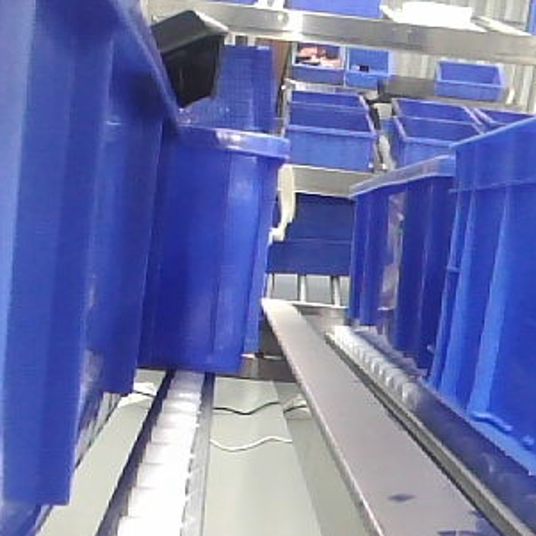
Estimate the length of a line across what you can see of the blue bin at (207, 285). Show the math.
Real span ≈ 18.1 cm
Edge pixels: (196, 370), (228, 130)
Apparent span = √((228 - 196)² + (370 - 130)²) = 242 px
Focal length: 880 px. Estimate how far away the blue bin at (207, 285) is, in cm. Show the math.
Depth = focal length × real span / apparent span = 880 × 18.1 / 242 = 65.8 cm
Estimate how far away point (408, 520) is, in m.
0.347
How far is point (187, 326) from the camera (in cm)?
67.8
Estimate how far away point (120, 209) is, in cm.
45.6
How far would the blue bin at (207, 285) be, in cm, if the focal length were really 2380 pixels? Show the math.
Depth = focal length × real span / apparent span = 2380 × 18.1 / 242 = 178.0 cm
